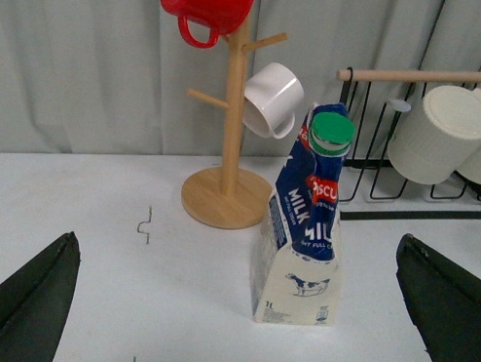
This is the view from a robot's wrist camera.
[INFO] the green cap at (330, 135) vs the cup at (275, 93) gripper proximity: the green cap
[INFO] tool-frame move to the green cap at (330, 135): right 8.3 cm / down 5.1 cm / forward 15.8 cm
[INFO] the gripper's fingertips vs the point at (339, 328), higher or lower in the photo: higher
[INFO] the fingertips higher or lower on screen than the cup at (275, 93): lower
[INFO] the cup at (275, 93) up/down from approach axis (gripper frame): down 9.6 cm
